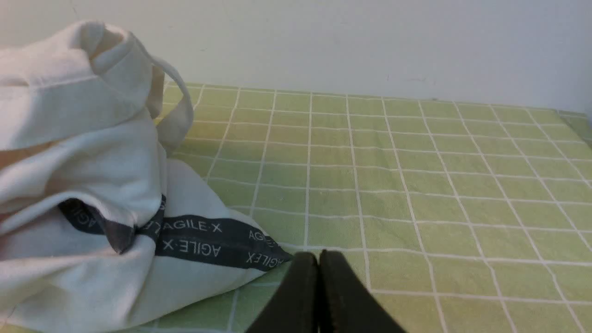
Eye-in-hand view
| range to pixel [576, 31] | 19.3 in |
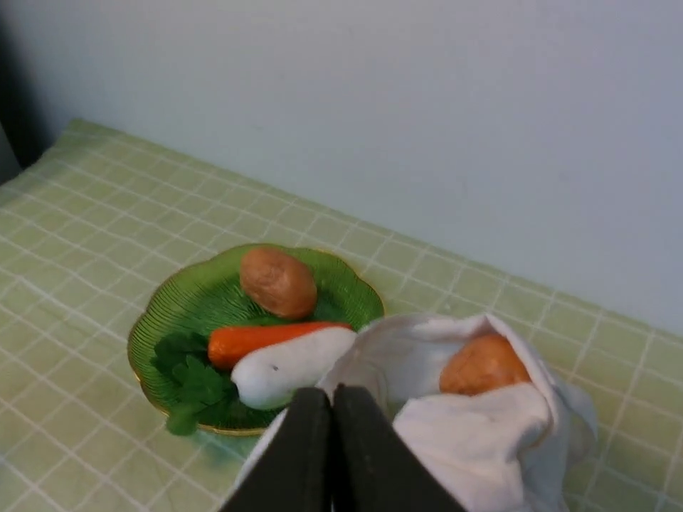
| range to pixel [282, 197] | 34.1 in |
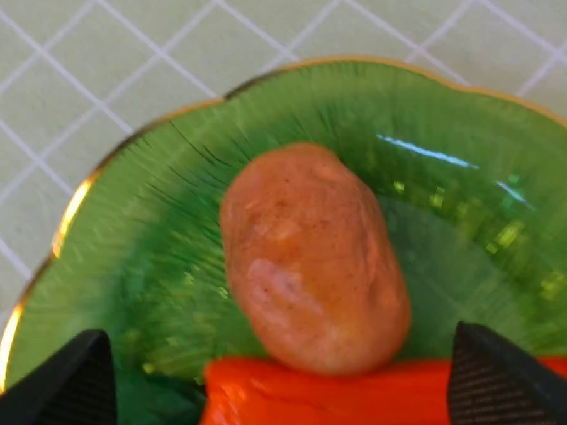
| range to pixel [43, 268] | 9.4 in |
